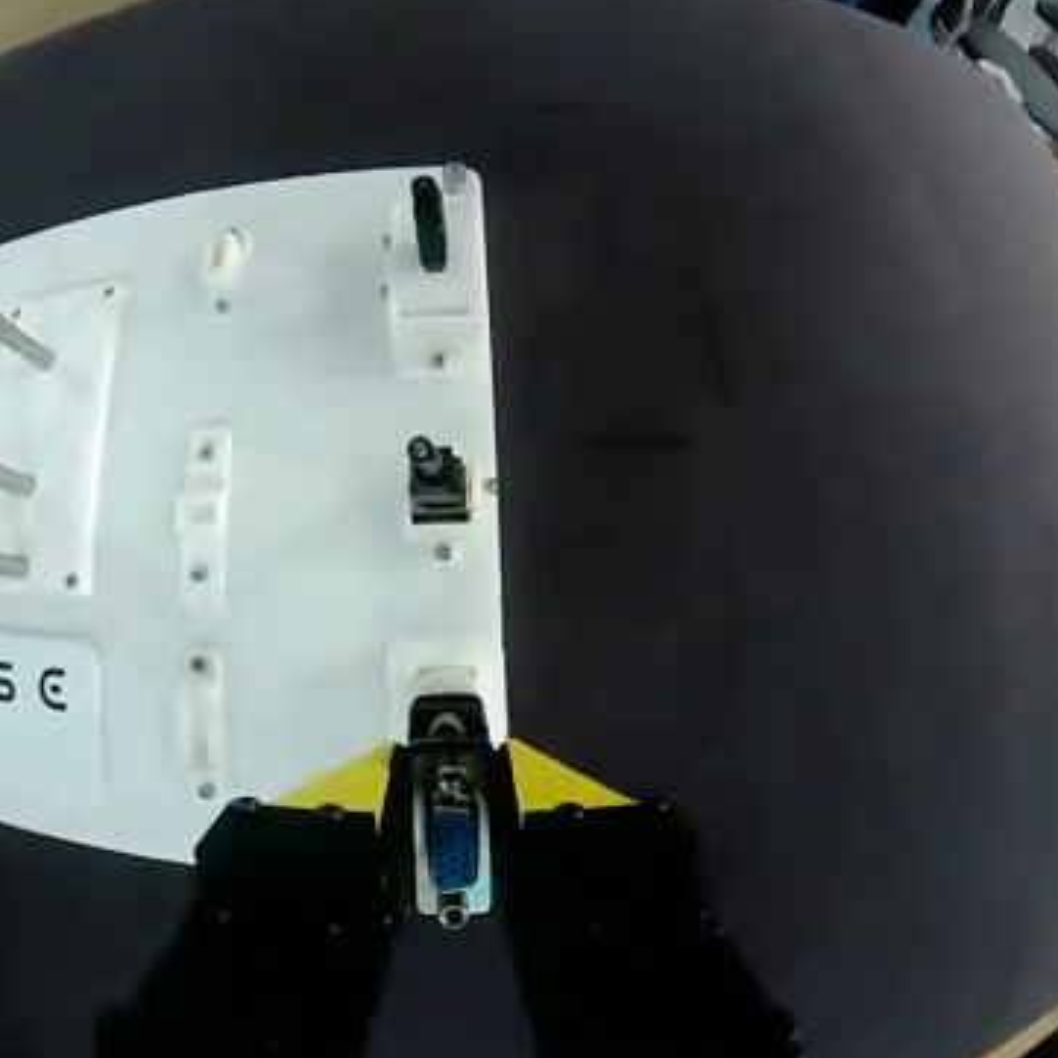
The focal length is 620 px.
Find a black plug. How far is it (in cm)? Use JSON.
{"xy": [438, 476], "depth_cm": 17.0}
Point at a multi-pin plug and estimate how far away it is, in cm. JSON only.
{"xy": [449, 839], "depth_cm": 11.3}
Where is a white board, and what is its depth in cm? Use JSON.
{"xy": [312, 376], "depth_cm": 19.8}
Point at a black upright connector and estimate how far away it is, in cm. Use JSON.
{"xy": [432, 218], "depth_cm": 16.0}
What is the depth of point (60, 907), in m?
0.171
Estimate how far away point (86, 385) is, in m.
0.191
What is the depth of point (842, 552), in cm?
20.0
